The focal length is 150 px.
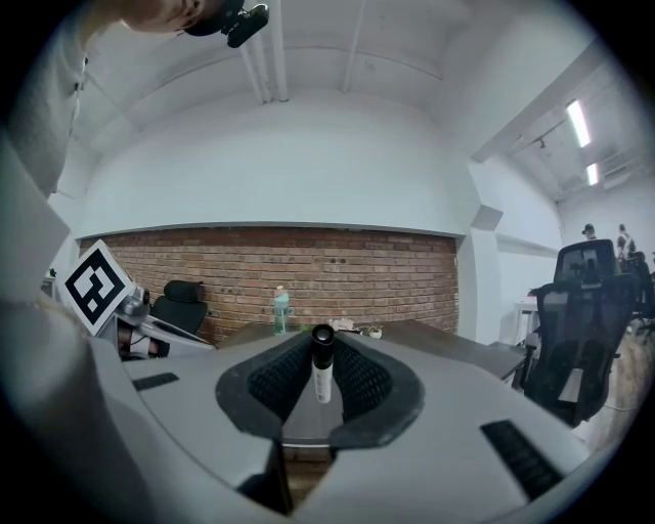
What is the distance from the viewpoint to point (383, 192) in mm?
1035

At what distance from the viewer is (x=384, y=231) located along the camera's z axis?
3.724ft

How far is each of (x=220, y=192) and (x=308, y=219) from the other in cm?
68.7

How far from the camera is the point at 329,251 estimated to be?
3.563 ft

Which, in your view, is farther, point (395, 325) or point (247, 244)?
point (247, 244)

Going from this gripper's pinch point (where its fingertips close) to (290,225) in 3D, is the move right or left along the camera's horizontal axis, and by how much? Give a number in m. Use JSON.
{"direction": "left", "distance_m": 0.236}

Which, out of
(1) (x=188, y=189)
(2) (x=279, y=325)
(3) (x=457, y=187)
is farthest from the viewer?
(3) (x=457, y=187)

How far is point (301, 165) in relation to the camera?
1012 mm

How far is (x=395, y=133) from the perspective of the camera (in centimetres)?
115.1

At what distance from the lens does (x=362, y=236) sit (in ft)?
3.67

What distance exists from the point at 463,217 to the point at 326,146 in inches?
50.79

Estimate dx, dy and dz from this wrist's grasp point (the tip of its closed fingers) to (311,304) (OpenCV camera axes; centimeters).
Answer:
(-9.1, 26.3, 91.8)

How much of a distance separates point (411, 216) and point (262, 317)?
4.221 ft

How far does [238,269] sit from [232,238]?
238 mm

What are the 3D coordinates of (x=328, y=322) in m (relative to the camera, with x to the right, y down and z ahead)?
(0.014, 0.444, 1.012)

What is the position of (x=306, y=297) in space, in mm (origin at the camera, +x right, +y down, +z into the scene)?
(-133, 267, 1029)

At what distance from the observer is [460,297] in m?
1.09

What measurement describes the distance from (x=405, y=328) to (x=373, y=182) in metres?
1.02

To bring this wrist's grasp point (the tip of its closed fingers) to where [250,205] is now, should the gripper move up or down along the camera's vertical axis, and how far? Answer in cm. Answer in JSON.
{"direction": "up", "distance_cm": 40.8}

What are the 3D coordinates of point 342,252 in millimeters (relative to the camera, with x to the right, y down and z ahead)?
(116, -42, 1092)

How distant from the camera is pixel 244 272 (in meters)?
1.02

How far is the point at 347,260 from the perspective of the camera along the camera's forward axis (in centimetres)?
108.6

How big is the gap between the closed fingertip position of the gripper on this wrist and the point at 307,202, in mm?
975

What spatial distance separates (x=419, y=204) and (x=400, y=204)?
17.1cm

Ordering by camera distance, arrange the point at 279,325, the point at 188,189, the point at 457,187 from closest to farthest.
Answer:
1. the point at 279,325
2. the point at 188,189
3. the point at 457,187

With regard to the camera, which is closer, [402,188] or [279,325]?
[279,325]

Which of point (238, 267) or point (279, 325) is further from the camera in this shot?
point (238, 267)
